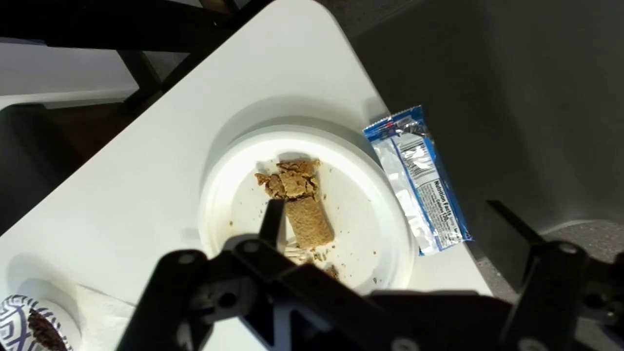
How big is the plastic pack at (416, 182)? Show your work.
True span ~ 12.0 cm
Edge pixels: (391, 116), (442, 250)
Span in the image = sqrt((442 - 391)**2 + (250 - 116)**2) = 143 px
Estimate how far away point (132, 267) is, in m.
0.460
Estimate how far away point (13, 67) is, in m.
0.886
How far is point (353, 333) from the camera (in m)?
0.072
